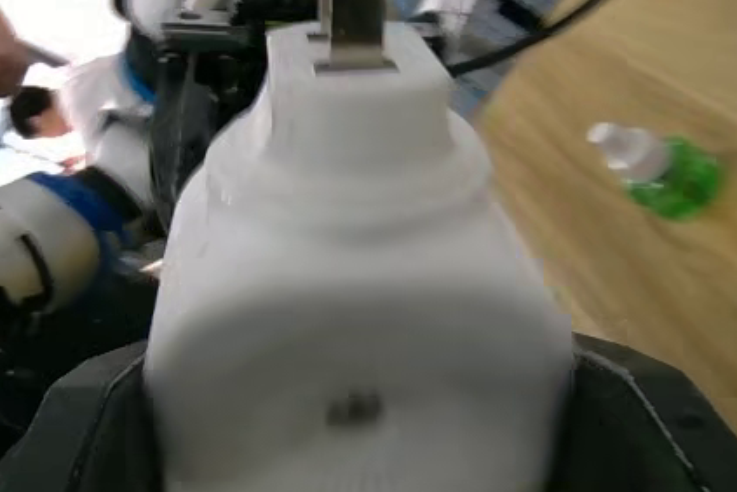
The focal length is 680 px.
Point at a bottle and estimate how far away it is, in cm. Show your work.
Position in the image: (673, 180)
Edges: (632, 197), (667, 137)
Span in the image = √((667 - 632)² + (197 - 137)²) = 69 px
Physical span ≈ 4.4 cm
Distance = focal length · physical span / span in the image = 680 · 4.4 / 69 = 43.4 cm
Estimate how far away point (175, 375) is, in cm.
8.2
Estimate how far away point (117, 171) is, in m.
0.37
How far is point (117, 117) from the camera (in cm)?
36.8
